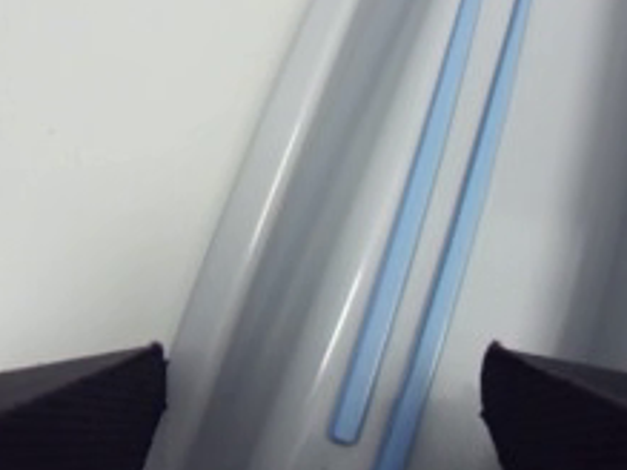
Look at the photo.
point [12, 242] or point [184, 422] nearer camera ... Point [184, 422].
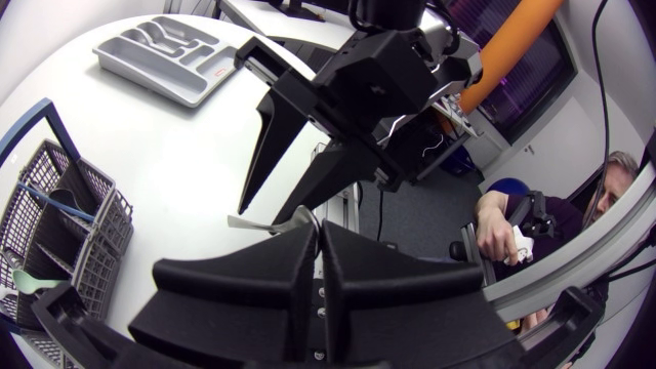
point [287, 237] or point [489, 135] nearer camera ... Point [287, 237].
